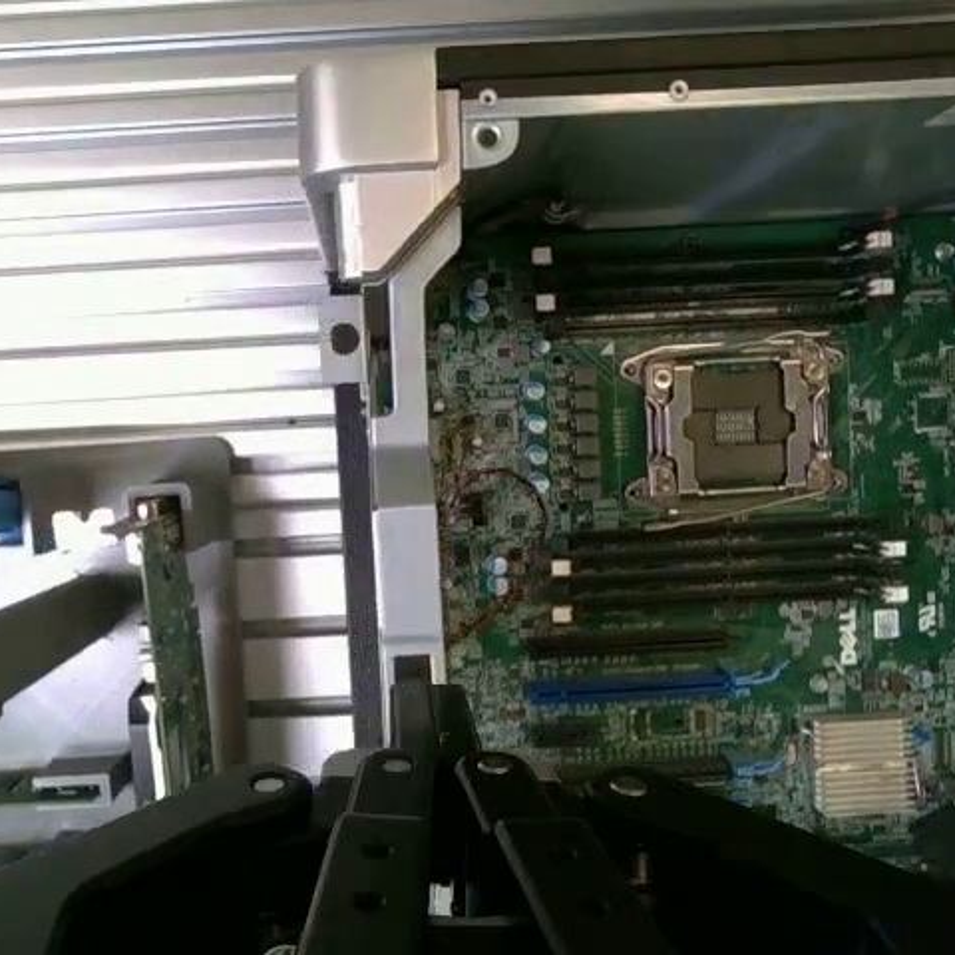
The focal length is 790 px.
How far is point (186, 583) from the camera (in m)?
0.343
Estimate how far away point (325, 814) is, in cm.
10.4
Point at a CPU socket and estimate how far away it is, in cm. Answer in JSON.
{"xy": [739, 412], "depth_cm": 35.5}
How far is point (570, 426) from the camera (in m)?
0.355
